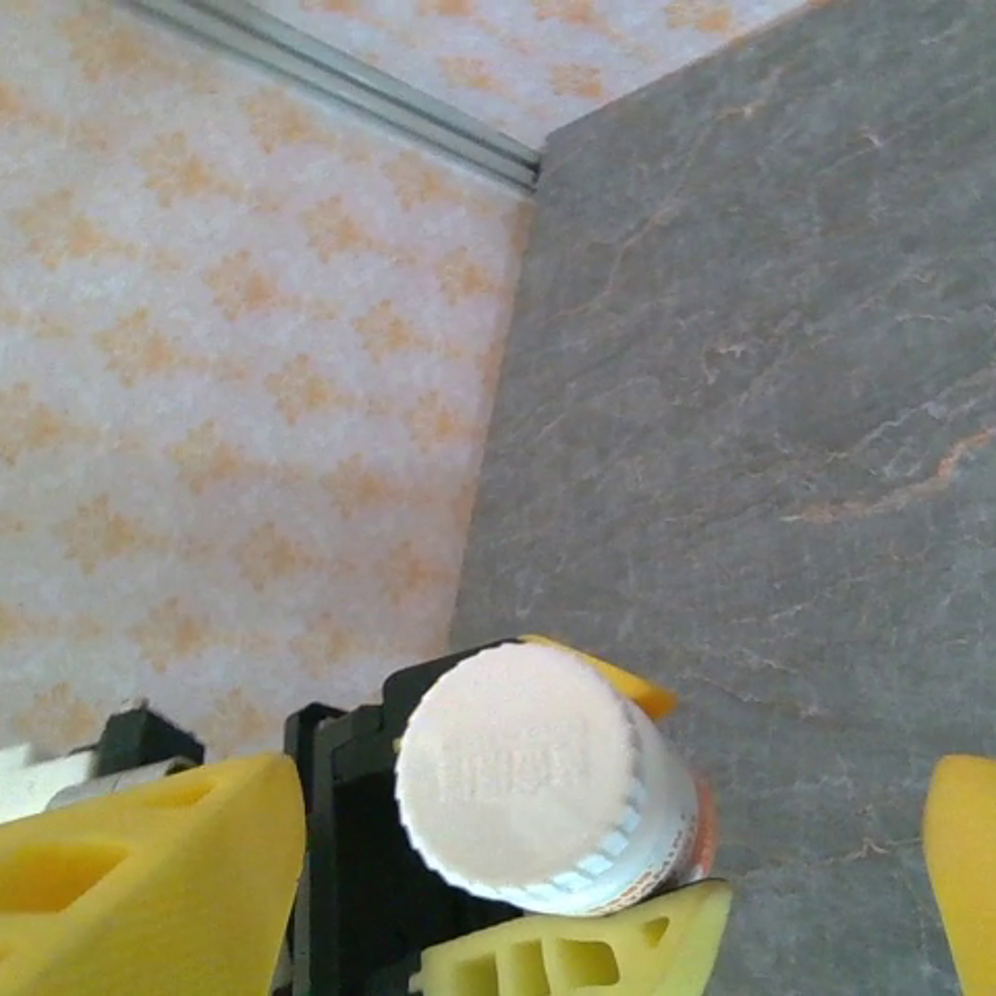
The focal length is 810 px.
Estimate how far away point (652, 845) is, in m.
0.144
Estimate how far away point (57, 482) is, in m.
0.586
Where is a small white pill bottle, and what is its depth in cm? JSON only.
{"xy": [546, 797], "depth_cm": 13.0}
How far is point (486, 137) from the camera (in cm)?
74.7
